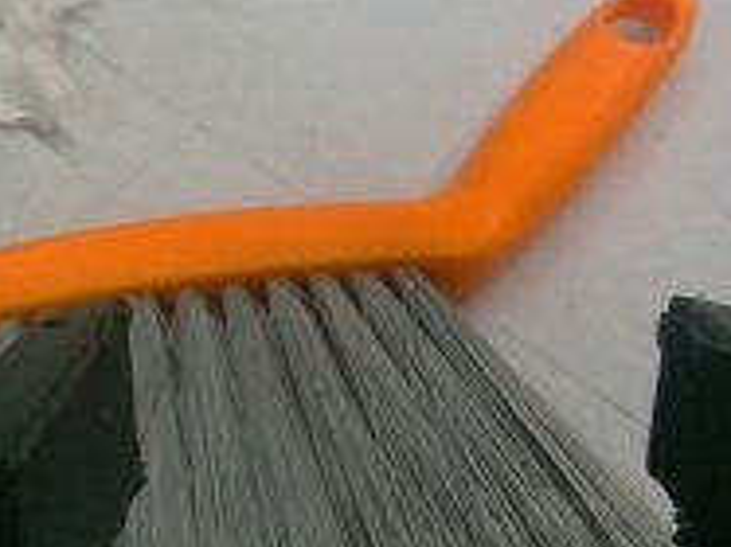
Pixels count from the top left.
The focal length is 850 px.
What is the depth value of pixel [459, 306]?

Approximately 0.173 m.

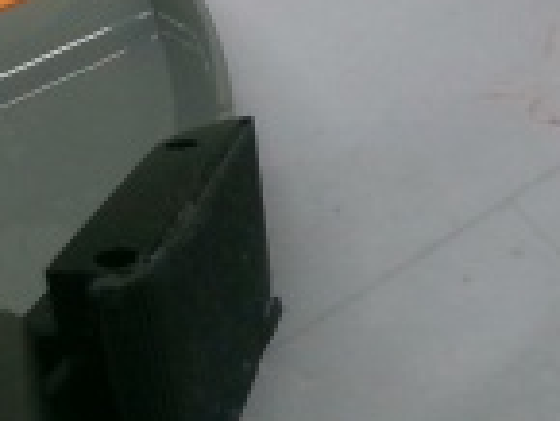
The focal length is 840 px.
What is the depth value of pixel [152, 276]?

Approximately 0.082 m.

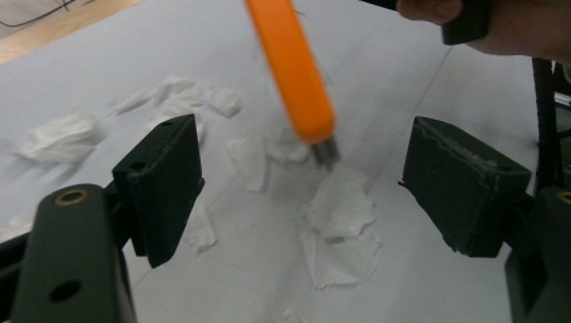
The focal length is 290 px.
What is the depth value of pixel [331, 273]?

Approximately 0.187 m.

